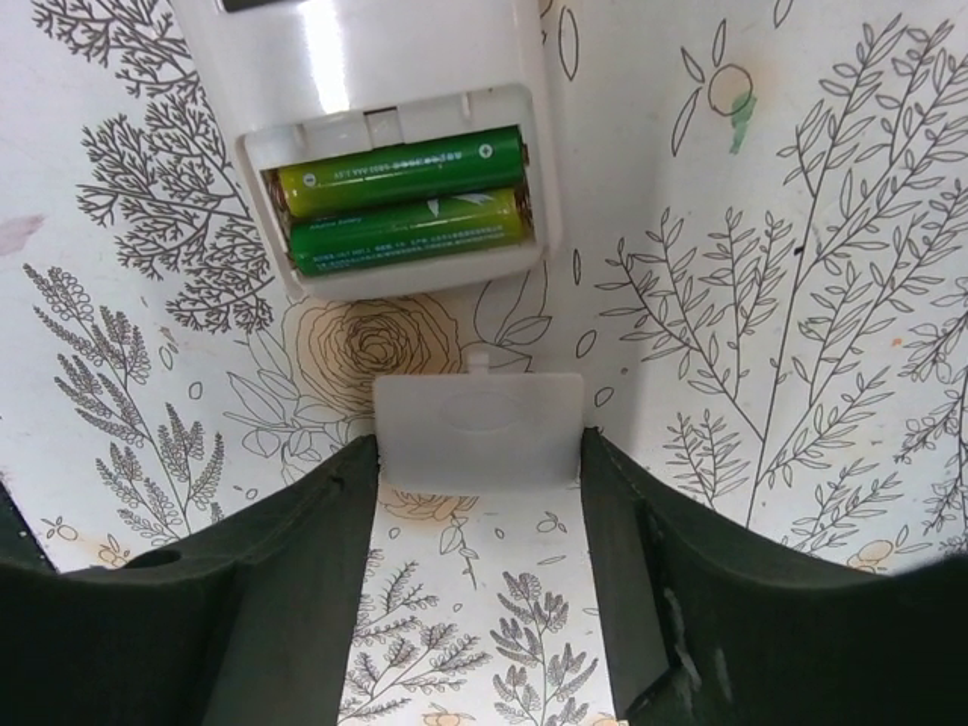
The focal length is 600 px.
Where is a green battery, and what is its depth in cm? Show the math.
Position in the image: (456, 165)
Endpoints: (276, 194), (524, 154)
Size in pixels = sqrt((524 - 276)**2 + (194 - 154)**2) = 251 px
Physical size ~ 4.4 cm
Distance from the camera = focal length * physical size / size in pixels = 600 * 4.4 / 251 = 10.5 cm
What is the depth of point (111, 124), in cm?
11.0
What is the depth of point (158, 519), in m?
0.166
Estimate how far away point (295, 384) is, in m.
0.141
